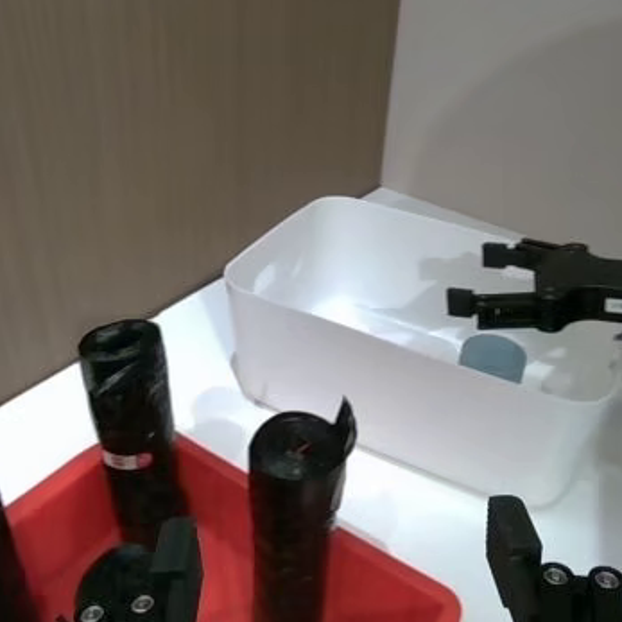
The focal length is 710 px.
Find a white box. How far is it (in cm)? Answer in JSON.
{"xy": [337, 294], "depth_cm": 70.9}
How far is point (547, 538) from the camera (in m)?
0.487
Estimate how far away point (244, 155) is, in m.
0.717
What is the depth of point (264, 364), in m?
0.560
